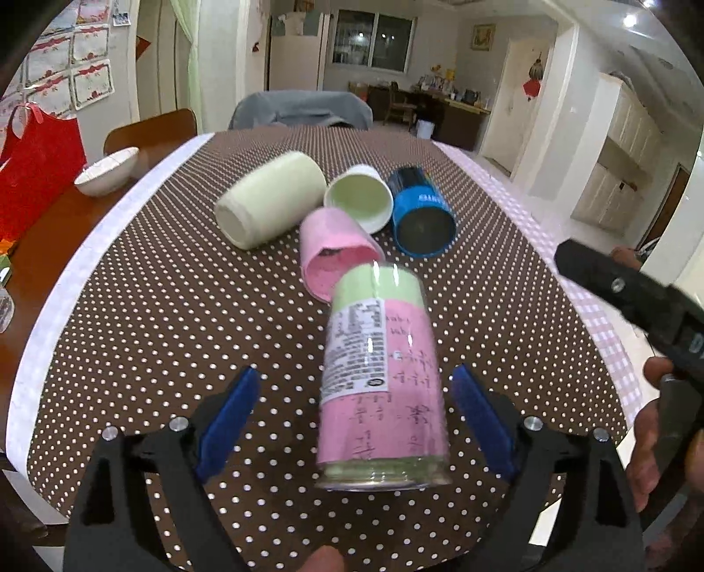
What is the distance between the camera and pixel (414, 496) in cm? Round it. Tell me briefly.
Somewhere near 14 centimetres.
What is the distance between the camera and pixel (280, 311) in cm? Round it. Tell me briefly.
Somewhere near 23 centimetres.
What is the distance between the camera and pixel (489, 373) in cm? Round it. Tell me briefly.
Somewhere near 21 centimetres.
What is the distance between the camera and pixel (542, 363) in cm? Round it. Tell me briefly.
Somewhere near 22 centimetres.
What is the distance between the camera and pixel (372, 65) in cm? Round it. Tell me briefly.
Somewhere near 344 centimetres.
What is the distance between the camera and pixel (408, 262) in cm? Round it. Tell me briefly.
Somewhere near 29 centimetres.
